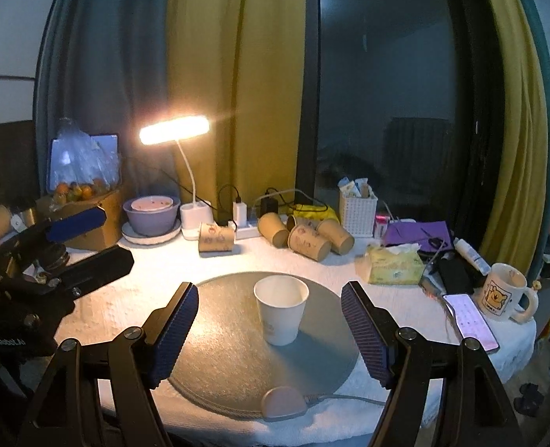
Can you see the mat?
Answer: yes
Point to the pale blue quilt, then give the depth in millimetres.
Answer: no pale blue quilt in view
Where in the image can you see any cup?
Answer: (281, 310)
